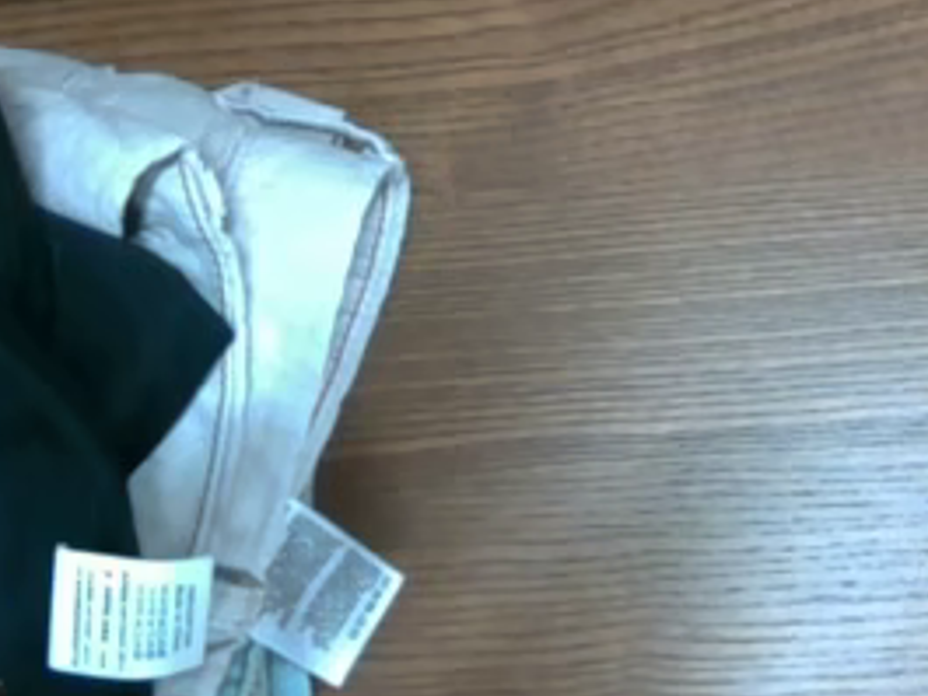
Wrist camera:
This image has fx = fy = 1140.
Depth estimate for the little white tag at (127,634), please. Tell me briefly.
23.6 cm from the camera.
Estimate the little white tag at (127,634)'s real width, not how big it looks in the image. Answer in a sentence.
I'd estimate 3.0 cm.
